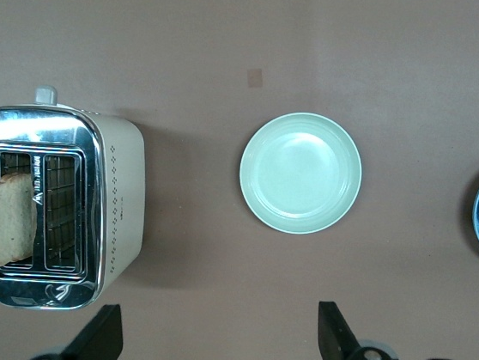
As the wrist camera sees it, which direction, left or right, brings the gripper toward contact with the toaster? Left
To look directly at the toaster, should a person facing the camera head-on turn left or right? Right
